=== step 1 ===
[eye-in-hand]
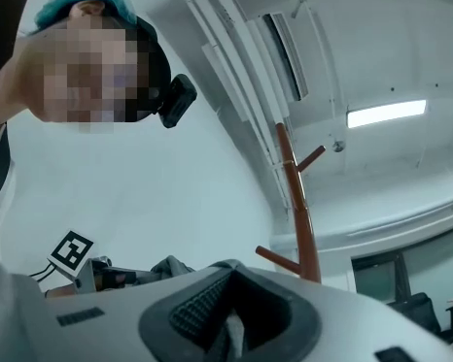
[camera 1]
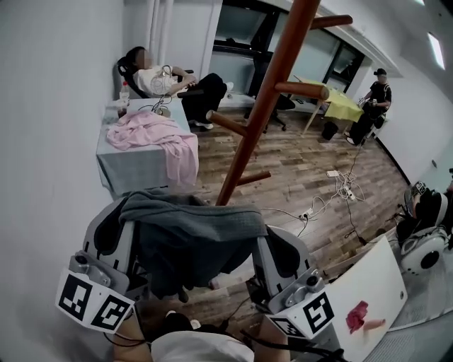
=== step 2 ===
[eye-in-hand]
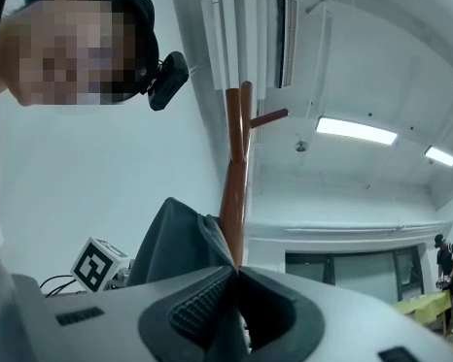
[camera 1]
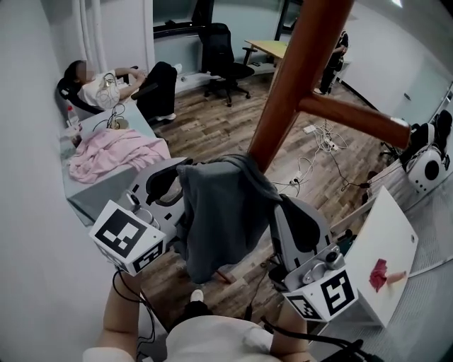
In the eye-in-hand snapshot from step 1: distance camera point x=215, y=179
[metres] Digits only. 1.07
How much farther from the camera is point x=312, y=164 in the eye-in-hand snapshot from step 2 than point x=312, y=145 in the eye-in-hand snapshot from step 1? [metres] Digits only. 0.35
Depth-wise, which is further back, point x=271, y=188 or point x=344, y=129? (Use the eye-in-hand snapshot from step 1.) point x=271, y=188
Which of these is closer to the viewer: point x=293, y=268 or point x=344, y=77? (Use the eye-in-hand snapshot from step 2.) point x=344, y=77
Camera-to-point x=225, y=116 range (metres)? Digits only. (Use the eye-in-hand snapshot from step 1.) 1.54
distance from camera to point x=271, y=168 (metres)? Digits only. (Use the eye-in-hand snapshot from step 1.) 1.74
